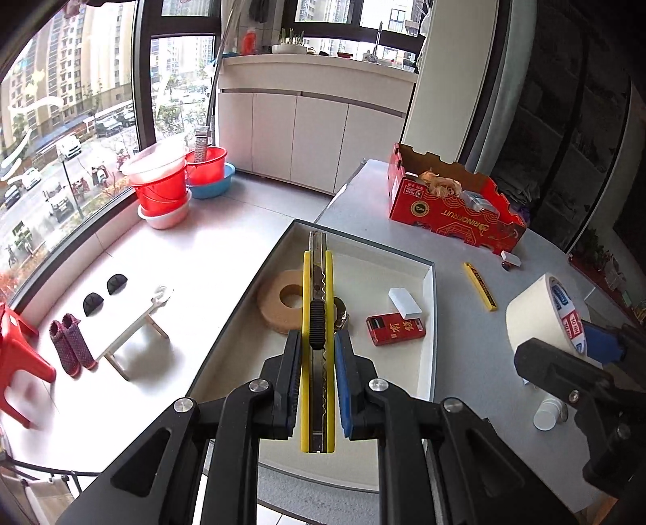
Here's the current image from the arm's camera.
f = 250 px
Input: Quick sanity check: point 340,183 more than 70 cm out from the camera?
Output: yep
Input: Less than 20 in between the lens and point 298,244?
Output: yep
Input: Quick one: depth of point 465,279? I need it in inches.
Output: 14.3 in
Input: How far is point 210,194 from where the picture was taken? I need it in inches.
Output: 53.2 in
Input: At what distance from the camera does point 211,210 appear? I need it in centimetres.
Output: 129.7 cm
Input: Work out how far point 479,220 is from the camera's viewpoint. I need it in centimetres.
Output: 39.0 cm
